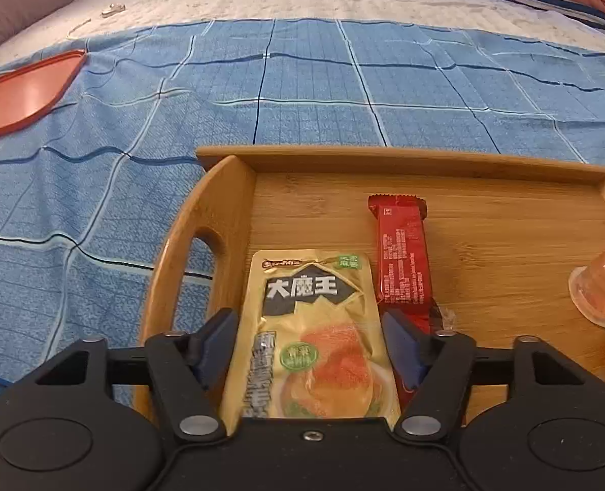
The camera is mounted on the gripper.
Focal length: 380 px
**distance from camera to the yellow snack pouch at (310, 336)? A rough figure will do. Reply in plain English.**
The camera sees the yellow snack pouch at (310, 336) at a depth of 177 mm.

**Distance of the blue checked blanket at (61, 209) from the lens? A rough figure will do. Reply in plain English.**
Along the camera's viewing axis, the blue checked blanket at (61, 209) is 244 mm out.

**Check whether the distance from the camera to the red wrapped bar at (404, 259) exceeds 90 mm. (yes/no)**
yes

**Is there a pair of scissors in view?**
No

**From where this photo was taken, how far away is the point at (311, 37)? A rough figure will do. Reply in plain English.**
Looking through the camera, the point at (311, 37) is about 487 mm away.

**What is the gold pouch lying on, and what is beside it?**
The gold pouch is lying on the wooden tray, next to a red wrapped bar.

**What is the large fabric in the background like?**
Blue with a checked line pattern

